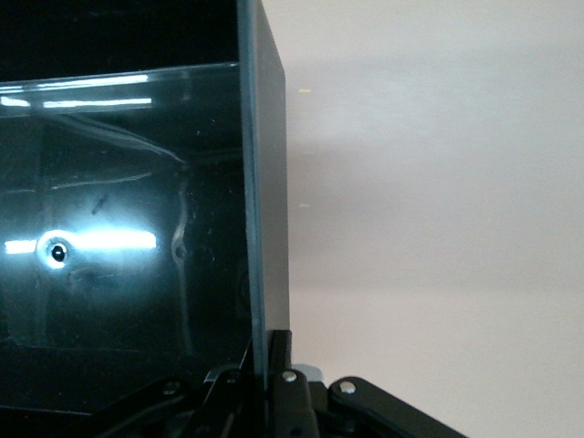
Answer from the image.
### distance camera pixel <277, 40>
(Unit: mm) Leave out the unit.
398

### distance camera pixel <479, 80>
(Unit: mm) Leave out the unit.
388

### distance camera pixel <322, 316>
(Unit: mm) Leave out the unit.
471

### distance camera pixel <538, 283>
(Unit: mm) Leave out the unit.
435

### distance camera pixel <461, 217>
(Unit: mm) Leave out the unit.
425

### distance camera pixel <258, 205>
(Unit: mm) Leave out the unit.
109

